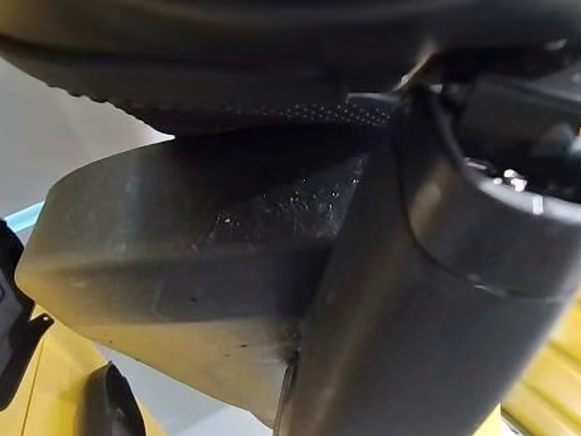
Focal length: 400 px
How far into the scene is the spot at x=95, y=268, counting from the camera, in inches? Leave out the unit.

3.5

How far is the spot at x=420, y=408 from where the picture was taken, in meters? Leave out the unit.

0.074

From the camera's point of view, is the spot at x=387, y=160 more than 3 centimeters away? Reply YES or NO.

YES

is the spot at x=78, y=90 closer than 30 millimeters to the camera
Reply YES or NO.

NO

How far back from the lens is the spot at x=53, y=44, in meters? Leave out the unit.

0.060

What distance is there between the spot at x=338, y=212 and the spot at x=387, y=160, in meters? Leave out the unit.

0.019

